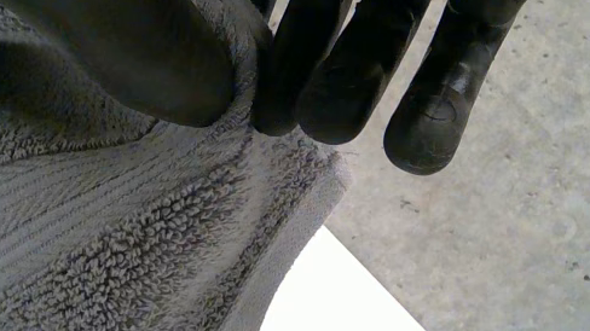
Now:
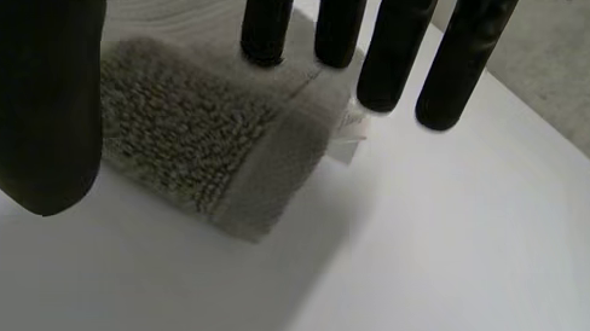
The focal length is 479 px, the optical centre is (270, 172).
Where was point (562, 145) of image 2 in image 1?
[414, 329]
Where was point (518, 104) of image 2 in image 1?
[380, 291]
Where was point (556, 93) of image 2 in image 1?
[409, 284]
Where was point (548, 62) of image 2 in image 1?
[403, 258]
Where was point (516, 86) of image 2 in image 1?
[379, 274]
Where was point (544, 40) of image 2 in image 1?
[400, 240]
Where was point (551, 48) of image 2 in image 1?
[405, 248]
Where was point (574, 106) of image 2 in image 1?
[423, 296]
